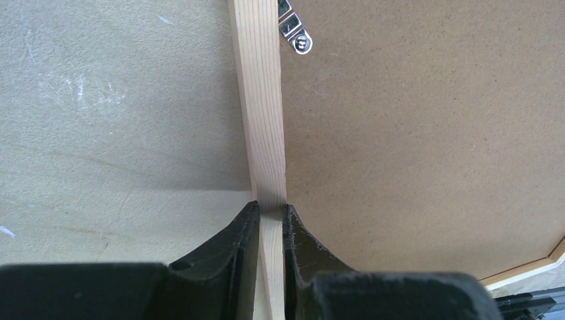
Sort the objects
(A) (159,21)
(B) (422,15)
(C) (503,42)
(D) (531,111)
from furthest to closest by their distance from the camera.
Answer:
1. (D) (531,111)
2. (C) (503,42)
3. (B) (422,15)
4. (A) (159,21)

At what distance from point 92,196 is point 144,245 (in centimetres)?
4.2

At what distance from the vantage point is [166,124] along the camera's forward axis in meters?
0.124

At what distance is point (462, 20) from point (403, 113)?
0.048m

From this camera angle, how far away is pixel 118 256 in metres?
0.160

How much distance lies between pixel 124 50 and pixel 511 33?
0.178 m

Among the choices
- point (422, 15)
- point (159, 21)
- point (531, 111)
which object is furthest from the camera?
point (531, 111)

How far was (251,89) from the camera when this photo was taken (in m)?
0.118

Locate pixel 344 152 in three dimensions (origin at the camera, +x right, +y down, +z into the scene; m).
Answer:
(0.031, -0.006, 0.155)

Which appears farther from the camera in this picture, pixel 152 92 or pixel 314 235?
pixel 314 235

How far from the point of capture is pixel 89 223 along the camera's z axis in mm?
142

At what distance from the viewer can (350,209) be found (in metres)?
0.184

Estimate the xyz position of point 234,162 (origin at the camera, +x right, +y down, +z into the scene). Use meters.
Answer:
(-0.026, 0.000, 0.146)

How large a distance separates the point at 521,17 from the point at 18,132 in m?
0.228

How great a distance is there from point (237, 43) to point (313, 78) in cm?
3.6

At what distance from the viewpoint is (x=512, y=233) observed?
0.275 m

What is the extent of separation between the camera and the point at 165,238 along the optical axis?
0.531 feet

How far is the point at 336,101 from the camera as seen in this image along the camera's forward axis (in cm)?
13.5

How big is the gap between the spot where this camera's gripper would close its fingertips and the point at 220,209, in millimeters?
32

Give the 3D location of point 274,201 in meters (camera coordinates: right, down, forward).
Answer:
(-0.007, 0.021, 0.155)

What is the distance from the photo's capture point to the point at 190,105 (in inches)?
4.84

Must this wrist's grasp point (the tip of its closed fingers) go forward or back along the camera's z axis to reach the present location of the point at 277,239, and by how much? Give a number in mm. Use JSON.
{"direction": "forward", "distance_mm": 23}

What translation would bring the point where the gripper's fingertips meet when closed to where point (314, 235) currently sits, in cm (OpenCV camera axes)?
(2.6, 2.4, 4.1)

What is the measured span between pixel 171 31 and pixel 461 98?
0.486 ft

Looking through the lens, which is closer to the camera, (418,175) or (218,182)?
(218,182)

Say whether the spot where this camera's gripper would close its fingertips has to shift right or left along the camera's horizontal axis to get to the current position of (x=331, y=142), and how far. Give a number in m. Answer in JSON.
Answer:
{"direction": "right", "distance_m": 0.031}

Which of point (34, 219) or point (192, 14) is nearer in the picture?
point (192, 14)
